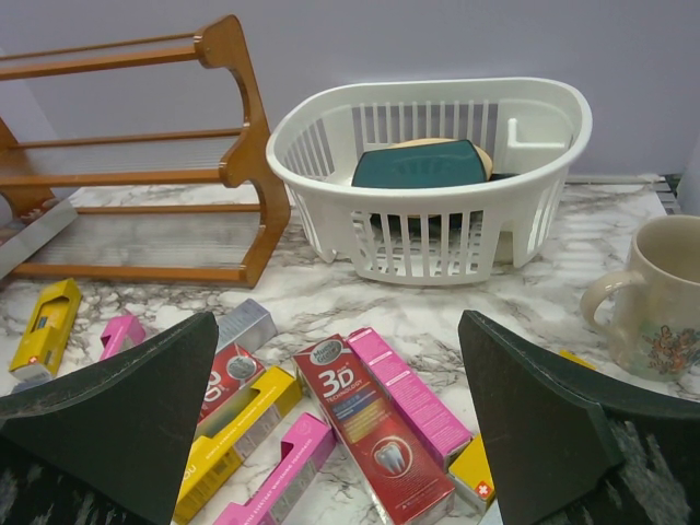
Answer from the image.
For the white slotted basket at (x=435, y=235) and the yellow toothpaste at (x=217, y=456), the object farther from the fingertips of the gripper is the white slotted basket.
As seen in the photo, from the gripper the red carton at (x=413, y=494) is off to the right.
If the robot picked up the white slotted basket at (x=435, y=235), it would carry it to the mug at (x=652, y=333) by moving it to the right in the frame.
